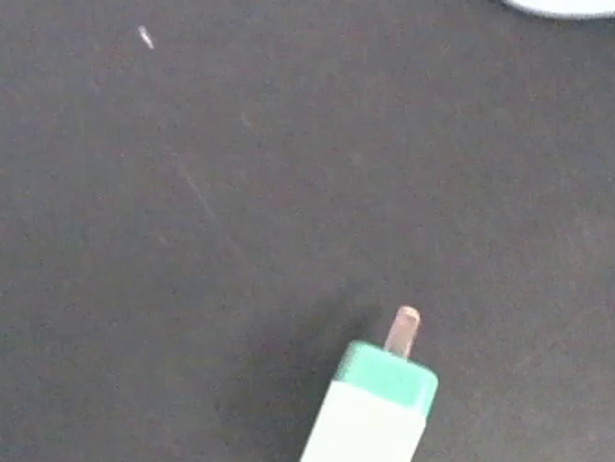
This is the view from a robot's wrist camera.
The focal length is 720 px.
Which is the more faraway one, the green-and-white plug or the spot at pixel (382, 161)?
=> the spot at pixel (382, 161)
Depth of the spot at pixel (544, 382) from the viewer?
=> Depth: 0.227 metres.
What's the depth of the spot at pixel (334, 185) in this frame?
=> That's 0.249 metres.
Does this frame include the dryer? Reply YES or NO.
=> NO
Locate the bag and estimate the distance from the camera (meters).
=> I can't see the bag here.
